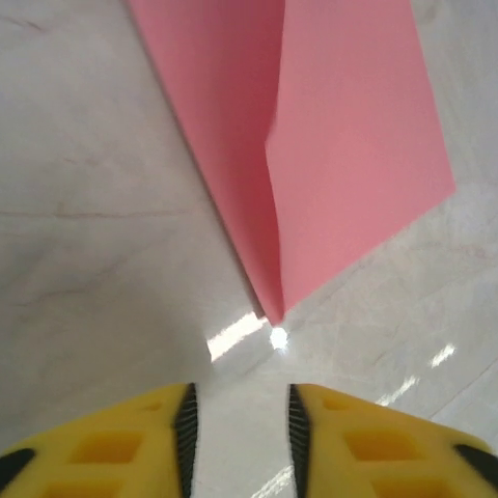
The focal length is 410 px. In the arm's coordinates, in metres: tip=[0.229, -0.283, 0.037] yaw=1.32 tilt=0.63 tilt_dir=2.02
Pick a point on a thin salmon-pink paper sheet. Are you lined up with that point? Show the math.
Thin salmon-pink paper sheet: at (301, 99)
Going straight down, the gripper lands at: (205, 376)
Offset right in the image ≈ 0.030 m
Offset up in the image ≈ 0.077 m
Image right, in the arm's axes = (cos(yaw), sin(yaw)) = (cos(1.32), sin(1.32)) = (0.248, 0.969)
Image up, in the arm's axes = (-sin(yaw), cos(yaw)) = (-0.969, 0.248)
Move = offset right * image right + offset up * image up = 0.030 * (0.248, 0.969) + 0.077 * (-0.969, 0.248) = (-0.067, 0.048) m
New position = tip + move = (0.229, -0.283) + (-0.067, 0.048) = (0.162, -0.235) m
Distance to move = sqrt((-0.067)^2 + 0.048^2) = 0.082 m
Lined up (within 0.02 m)? 0.082 >= 0.02, so no
